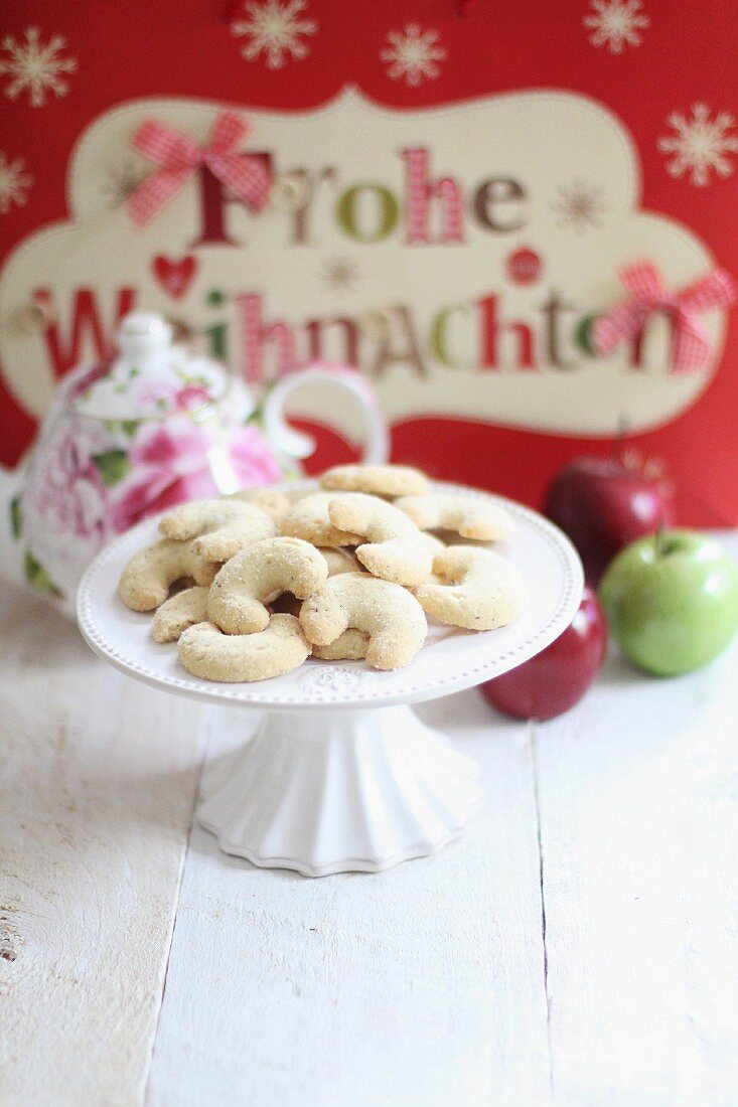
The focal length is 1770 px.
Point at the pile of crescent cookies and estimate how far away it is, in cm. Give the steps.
Pixel: (321, 575)
Endpoints: (122, 598), (504, 558)
Size in the image = sqrt((504 - 122)^2 + (598 - 558)^2) = 384 px
Real size: about 17.2 cm
Depth = focal length * real size / size in the image = 1770 * 17.2 / 384 = 79.3 cm
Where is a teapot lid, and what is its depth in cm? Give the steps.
Pixel: (147, 375)
Endpoints: (69, 384), (224, 368)
Size in the image = sqrt((224 - 69)^2 + (384 - 368)^2) = 156 px
Real size: about 8.3 cm
Depth = focal length * real size / size in the image = 1770 * 8.3 / 156 = 94.2 cm
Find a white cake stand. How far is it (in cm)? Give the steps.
Pixel: (343, 721)
Endpoints: (118, 667), (570, 619)
Size in the image = sqrt((570 - 118)^2 + (667 - 619)^2) = 455 px
Real size: about 21.4 cm
Depth = focal length * real size / size in the image = 1770 * 21.4 / 455 = 83.2 cm
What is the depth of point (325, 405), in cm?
107.1
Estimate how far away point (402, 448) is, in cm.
107.5
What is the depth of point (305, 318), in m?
1.041
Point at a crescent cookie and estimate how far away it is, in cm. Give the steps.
Pixel: (244, 651)
Endpoints: (179, 656), (309, 645)
Size in the image = sqrt((309 - 179)^2 + (656 - 645)^2) = 130 px
Real size: about 5.6 cm
Depth = focal length * real size / size in the image = 1770 * 5.6 / 130 = 76.2 cm
